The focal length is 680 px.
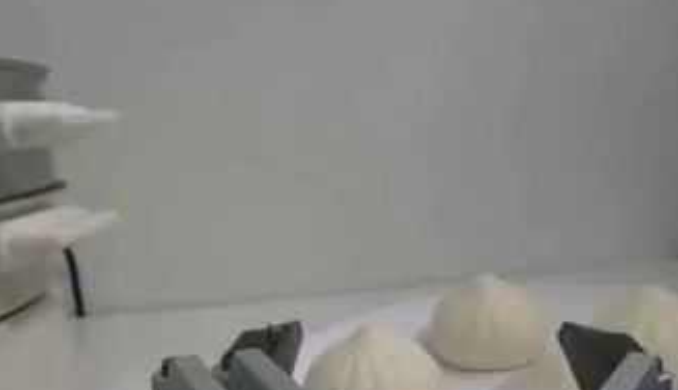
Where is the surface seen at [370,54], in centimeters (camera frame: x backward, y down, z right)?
(-64.4, -13.3, 3.1)

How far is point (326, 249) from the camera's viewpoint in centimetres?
67.7

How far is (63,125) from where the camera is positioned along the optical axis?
364mm

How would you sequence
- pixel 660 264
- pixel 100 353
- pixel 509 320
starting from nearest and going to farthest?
pixel 509 320, pixel 100 353, pixel 660 264

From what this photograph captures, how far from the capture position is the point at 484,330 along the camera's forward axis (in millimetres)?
435

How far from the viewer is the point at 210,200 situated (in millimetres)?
660

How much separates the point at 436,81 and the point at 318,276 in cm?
22.5

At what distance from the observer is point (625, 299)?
1.271ft

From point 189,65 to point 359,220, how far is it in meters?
0.217

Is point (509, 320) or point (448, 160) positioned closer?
point (509, 320)

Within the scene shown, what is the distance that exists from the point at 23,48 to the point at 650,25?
1.962 ft

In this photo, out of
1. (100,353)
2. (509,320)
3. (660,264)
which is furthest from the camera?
(660,264)

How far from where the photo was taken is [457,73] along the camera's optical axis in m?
0.654

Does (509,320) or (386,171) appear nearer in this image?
(509,320)

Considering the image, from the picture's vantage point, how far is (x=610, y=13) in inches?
25.77

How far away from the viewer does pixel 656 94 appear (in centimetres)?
67.4

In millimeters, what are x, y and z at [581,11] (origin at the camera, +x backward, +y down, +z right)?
(-652, -183, 242)

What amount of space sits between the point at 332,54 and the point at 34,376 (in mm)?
378

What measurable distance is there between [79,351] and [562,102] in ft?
1.643

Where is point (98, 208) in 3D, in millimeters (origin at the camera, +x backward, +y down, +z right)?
(-654, 12, -221)

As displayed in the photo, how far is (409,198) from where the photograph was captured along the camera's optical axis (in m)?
0.674

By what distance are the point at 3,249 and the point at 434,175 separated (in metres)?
0.415
